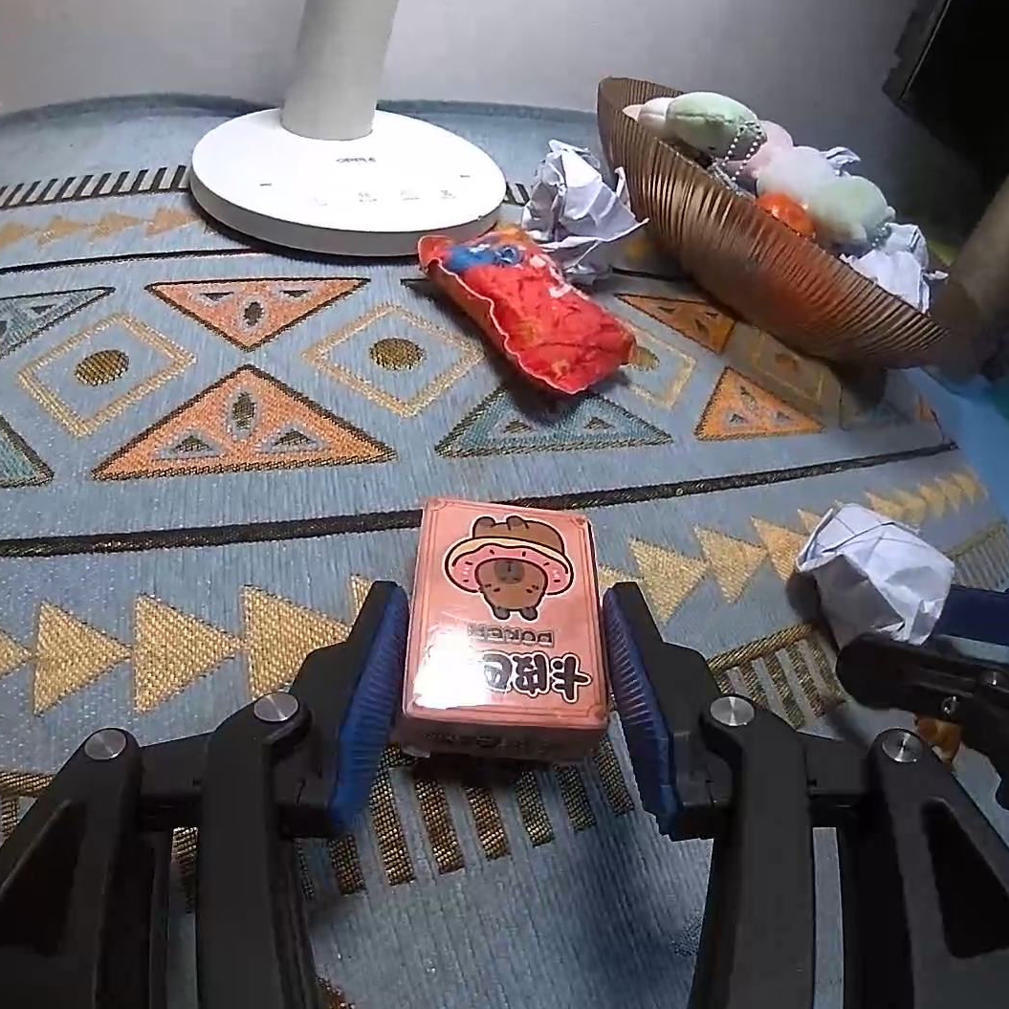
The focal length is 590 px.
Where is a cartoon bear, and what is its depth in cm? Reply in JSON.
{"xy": [509, 560], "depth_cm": 12.4}
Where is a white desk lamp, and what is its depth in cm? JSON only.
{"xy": [328, 172], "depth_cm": 24.0}
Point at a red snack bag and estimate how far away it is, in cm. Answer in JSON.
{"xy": [515, 293], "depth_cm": 20.3}
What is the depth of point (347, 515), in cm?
15.0
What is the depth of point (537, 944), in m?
0.090
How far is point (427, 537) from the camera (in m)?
0.127
